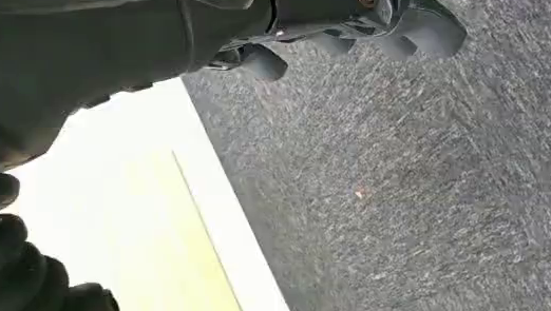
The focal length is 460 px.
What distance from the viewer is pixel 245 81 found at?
1.025m

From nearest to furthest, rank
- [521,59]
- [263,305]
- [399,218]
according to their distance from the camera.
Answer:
[521,59] < [399,218] < [263,305]

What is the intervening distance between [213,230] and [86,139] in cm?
38.3

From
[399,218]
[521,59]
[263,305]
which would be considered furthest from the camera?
[263,305]

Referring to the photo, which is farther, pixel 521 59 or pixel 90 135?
pixel 90 135

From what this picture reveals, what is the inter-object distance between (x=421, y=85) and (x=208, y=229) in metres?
0.753

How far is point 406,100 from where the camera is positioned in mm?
663

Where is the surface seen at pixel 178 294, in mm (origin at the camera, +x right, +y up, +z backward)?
(-222, -328, -1105)

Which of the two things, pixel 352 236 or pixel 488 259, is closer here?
pixel 488 259

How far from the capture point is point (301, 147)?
90.5 centimetres

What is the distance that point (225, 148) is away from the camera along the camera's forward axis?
116.9cm

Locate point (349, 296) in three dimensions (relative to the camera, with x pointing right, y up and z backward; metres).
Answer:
(0.148, -0.277, -0.882)

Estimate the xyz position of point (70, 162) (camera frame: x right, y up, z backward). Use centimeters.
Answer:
(-47.3, -1.8, -113.4)

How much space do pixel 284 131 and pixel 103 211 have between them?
481mm

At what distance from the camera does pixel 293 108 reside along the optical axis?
0.899 meters

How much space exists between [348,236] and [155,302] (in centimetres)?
49.7

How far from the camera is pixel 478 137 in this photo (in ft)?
1.892

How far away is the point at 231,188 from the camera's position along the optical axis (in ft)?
3.921

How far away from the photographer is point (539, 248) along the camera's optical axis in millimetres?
536

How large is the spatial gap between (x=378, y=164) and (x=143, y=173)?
2.256 ft

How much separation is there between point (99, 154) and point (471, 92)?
3.005ft

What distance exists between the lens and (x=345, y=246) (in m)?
0.857
